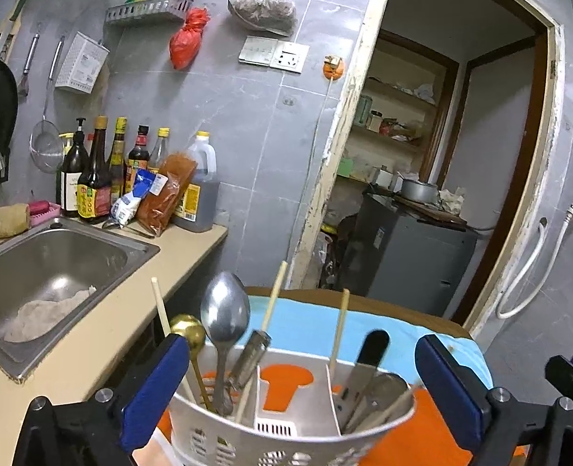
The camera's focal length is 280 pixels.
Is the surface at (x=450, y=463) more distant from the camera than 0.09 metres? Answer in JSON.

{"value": true}

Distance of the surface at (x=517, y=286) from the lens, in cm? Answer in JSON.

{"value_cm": 73.7}

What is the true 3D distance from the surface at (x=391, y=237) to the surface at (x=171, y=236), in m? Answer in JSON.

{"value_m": 0.878}

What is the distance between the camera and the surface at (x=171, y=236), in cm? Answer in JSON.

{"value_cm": 64.0}

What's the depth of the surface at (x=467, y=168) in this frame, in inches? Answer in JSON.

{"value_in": 54.8}

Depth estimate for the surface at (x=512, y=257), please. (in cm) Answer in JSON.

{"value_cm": 72.7}

